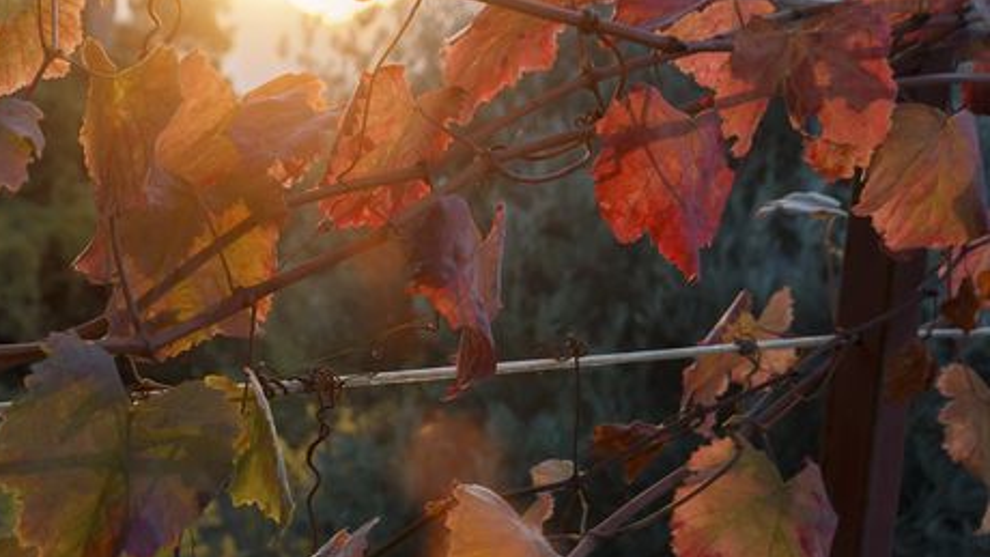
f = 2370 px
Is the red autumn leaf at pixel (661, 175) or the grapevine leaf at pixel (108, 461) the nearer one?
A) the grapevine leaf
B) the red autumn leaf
A
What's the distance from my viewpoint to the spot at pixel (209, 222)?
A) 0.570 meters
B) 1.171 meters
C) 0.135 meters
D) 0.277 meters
B
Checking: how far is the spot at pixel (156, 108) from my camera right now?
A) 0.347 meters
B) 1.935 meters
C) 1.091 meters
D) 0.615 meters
C
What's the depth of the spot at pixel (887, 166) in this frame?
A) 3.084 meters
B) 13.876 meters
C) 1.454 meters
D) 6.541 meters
C
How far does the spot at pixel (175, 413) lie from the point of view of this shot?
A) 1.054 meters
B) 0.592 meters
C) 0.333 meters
A
